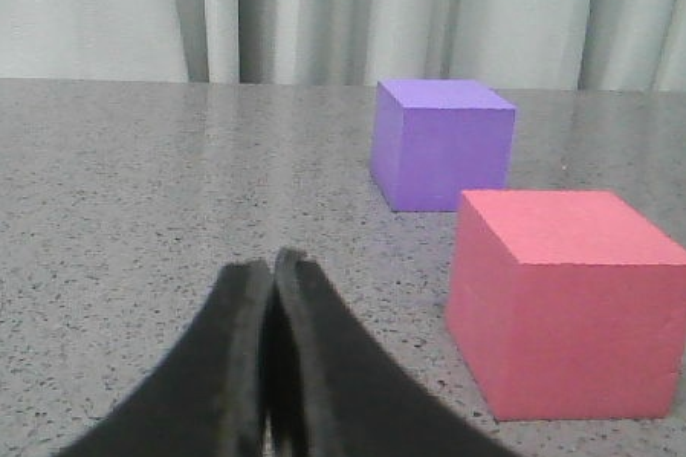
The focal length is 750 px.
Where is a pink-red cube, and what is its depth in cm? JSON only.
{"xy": [570, 304], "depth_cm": 23.9}
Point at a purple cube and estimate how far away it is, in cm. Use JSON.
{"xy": [442, 132], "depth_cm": 39.7}
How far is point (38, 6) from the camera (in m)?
0.636
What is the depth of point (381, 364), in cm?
8.6
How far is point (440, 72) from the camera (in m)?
0.713
